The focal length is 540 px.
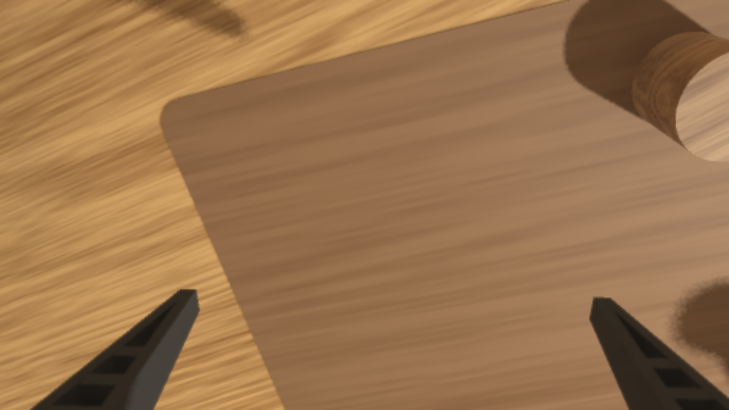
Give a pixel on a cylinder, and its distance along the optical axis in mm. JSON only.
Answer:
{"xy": [715, 94], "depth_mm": 153}

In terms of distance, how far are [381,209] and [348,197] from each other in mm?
14

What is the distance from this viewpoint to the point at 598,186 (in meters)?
0.202

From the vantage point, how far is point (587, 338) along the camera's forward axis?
23.5cm

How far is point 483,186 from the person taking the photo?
0.669 ft

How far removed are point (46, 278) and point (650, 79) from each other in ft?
0.808

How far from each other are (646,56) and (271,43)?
129 millimetres

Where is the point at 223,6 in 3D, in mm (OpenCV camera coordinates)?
(-47, -66, 179)

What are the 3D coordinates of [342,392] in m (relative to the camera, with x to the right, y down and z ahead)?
(-0.010, 0.087, 0.254)

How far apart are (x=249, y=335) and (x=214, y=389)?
0.037 meters

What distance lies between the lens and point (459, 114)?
192mm

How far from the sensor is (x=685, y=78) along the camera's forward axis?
0.155m

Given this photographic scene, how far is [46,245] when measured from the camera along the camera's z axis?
22.4 cm

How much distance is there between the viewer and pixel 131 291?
0.233 metres

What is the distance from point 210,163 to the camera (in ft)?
0.670
